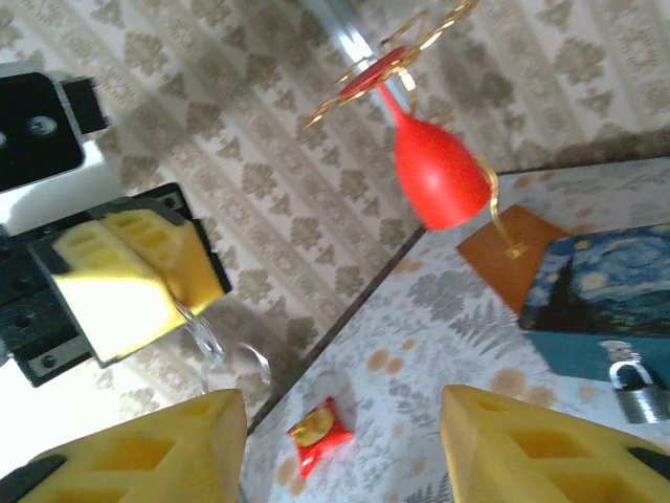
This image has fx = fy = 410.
[INFO] fingers to the small silvery padlock at pixel (633, 391) forward along the approach axis: 17.8cm
[INFO] Euclidean distance to the blue swirl-painted tin at pixel (607, 288) from fingertips: 35.7cm
[INFO] the small silvery padlock at pixel (633, 391) offset from gripper (L/R): Right: 24.1cm
